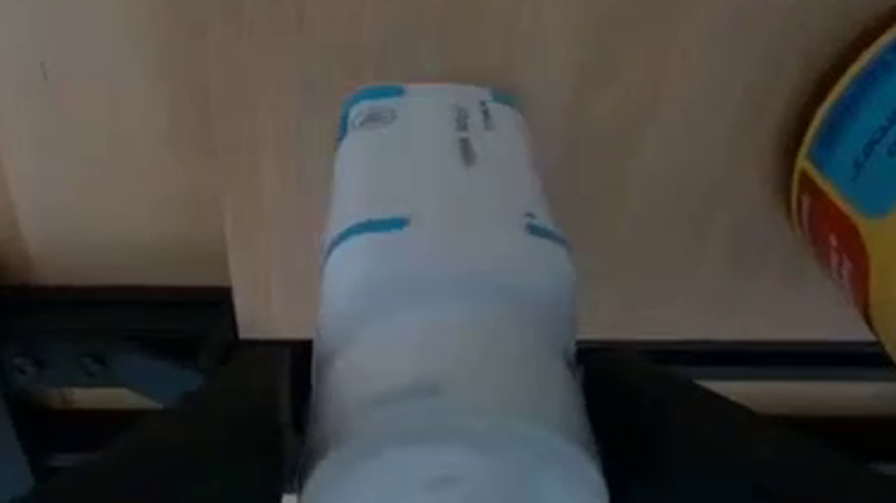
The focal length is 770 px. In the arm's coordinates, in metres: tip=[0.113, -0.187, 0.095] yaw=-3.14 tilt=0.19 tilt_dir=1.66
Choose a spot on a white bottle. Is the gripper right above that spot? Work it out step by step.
White bottle: pixel (439, 406)
Going straight down, the gripper lands at: (448, 383)
Error right in the picture ≈ -0.003 m
Error up in the picture ≈ 0.013 m (measured parallel to the ground, though from here the point appears below the landing spot)
Picture right, in the arm's axes = (cos(yaw), sin(yaw)) = (cos(-3.14), sin(-3.14)) = (-1.000, -0.002)
Picture up, in the arm's axes = (-sin(yaw), cos(yaw)) = (0.002, -1.000)
Move = error right × picture right + error up × picture up = -0.003 × (-1.000, -0.002) + 0.013 × (0.002, -1.000) = (0.003, -0.013) m
New position = tip + move = (0.113, -0.187) + (0.003, -0.013) = (0.116, -0.200) m
Length of the move = √(0.003² + (-0.013)²) = 0.013 m
Lined up (within 0.02 m)? 0.013 < 0.02, so yes
